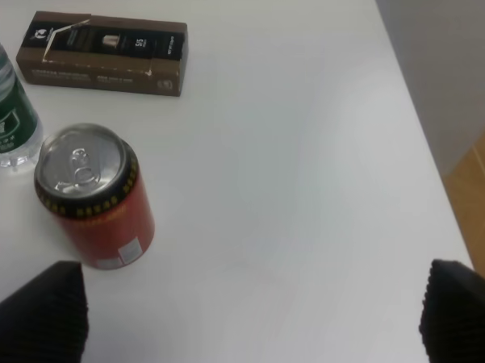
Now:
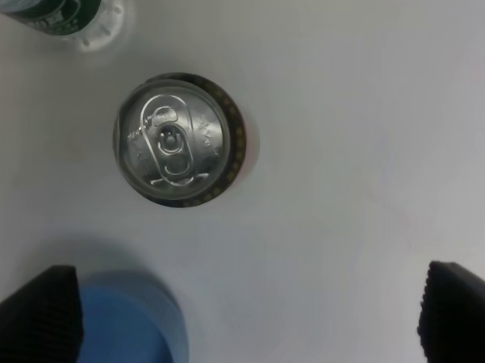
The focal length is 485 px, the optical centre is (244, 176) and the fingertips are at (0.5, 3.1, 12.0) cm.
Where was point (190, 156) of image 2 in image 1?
[95, 170]
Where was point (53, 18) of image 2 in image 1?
out of view
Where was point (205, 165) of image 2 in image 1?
[105, 175]
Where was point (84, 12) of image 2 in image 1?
[20, 133]
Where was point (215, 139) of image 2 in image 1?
[115, 160]
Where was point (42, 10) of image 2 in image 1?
out of view
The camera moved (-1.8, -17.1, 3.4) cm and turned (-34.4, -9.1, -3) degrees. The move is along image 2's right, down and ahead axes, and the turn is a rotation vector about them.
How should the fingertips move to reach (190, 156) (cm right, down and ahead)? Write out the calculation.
In image 1: (95, 170)
Lens distortion: small
With the camera's turn undone = (95, 170) rotated by (34.4, 9.1, 3) degrees = (164, -166)
Parallax in y = -166 - 156 = -322 px
Pixels from centre = -166 - 176 = -342 px
Depth = (focal length * move down - pixels from centre * move ahead) / parallax = (485 * (-17.1) - (-342) * 3.4) / (-322) = (-8293.5 - (-1162.8)) / (-322) = -7130.7 / (-322) = 22.1 cm
Right of the camera = (x - centre x) * depth / focal length = (190 - 244) * 22.1 / 485 = -2.5 cm
Down from the camera = (y - centre y) * depth / focal length = (156 - 176) * 22.1 / 485 = -0.9 cm
From the fingertips = (right, down, depth) - fingertips = (-2.5, -0.9, 22.1) - (0.5, 3.1, 12.0) = (-3.0, -4.0, 10.1) cm
Between the fingers? no
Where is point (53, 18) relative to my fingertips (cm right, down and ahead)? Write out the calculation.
In image 1: out of view, so can't triangulate
Depth by eye ≈ 28.1 cm
Right of the camera ≈ -10.9 cm
Down from the camera ≈ -9.0 cm
From the fingertips = (right, down, depth) - fingertips = (-10.9, -9.0, 28.1) - (0.5, 3.1, 12.0) = (-11.4, -12.1, 16.1) cm
Between the fingers? no
